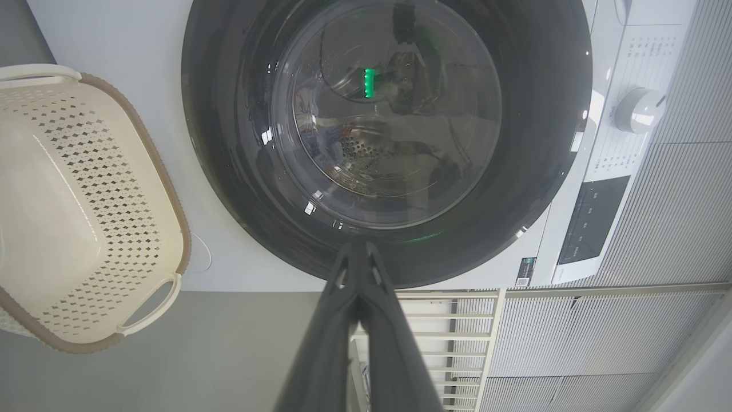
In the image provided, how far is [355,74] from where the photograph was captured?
33.6cm
